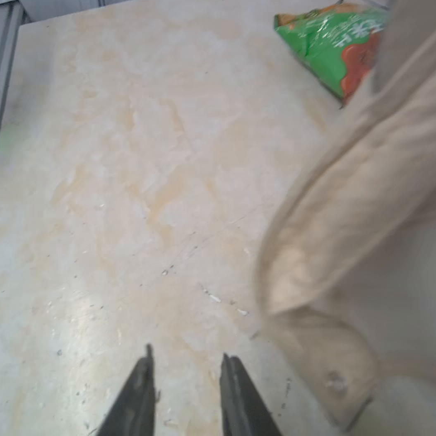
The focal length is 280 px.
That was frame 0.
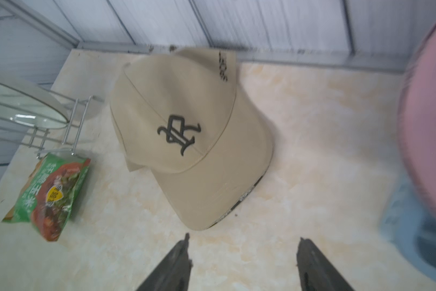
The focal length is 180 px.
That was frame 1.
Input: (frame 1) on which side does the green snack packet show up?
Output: left
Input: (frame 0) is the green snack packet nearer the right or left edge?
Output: right
